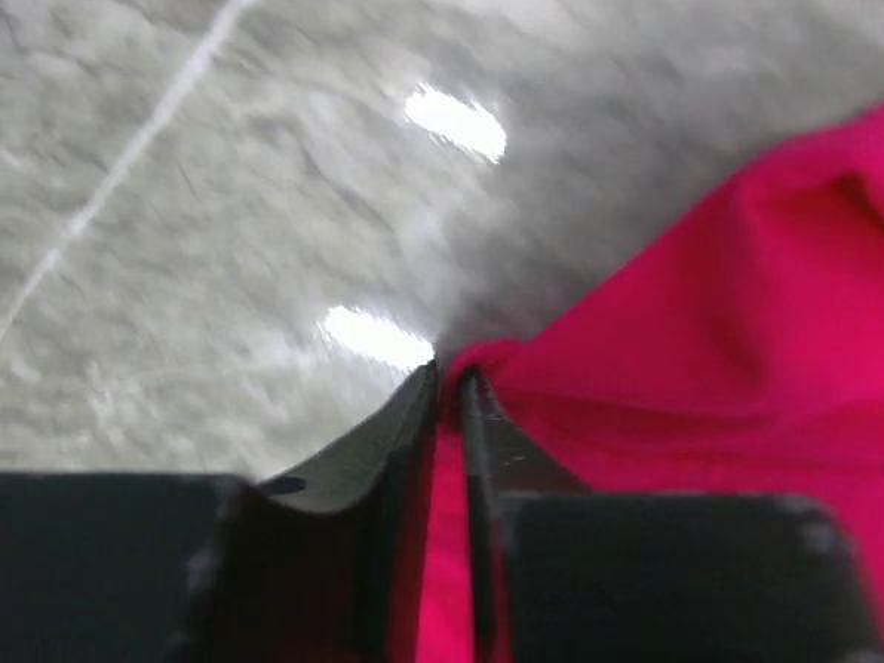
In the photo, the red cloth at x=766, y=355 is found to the right of the gripper.
